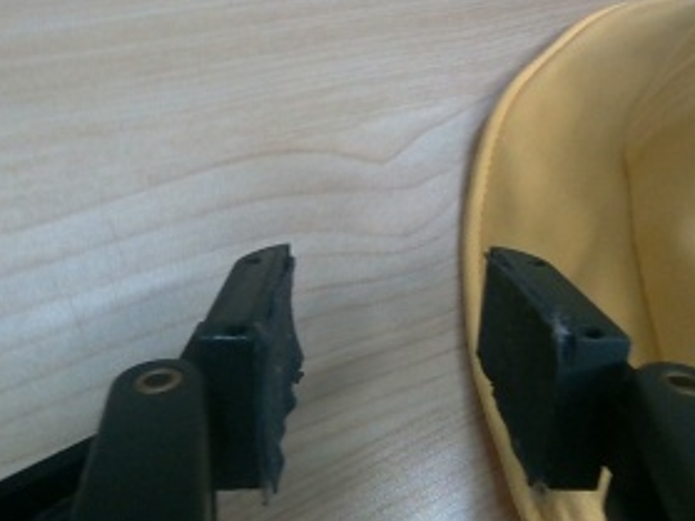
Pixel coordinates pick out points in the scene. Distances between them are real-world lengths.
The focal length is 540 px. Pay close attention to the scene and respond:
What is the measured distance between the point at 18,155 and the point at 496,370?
13.5 cm

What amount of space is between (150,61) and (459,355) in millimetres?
126

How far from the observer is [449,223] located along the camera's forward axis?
161 millimetres

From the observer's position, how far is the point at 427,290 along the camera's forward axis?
151 millimetres

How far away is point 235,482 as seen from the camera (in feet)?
0.26

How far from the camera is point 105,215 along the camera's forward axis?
14.3cm

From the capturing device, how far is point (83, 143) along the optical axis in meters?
0.15

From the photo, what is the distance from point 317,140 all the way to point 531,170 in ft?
0.21

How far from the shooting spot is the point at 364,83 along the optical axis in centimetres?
17.6

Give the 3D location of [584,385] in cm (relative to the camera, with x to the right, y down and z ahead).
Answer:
(3.3, 1.7, 7.5)

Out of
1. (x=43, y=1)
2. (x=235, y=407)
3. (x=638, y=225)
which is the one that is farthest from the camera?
(x=43, y=1)

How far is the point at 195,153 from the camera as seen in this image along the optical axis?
0.509 ft

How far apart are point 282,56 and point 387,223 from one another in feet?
0.22

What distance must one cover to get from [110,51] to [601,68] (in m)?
0.15

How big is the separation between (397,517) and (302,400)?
3.6cm

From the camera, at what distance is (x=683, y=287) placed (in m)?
0.11

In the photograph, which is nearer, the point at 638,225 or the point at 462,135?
the point at 638,225

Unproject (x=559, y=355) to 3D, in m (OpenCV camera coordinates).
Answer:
(0.029, 0.013, 0.075)

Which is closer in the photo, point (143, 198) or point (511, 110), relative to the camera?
point (143, 198)

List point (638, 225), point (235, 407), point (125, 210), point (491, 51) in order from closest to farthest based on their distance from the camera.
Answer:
point (235, 407)
point (638, 225)
point (125, 210)
point (491, 51)

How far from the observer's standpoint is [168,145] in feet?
0.51

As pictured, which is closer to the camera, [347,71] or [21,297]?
[21,297]

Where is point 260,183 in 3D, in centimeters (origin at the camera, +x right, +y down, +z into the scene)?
(-2.5, -2.2, 15.5)
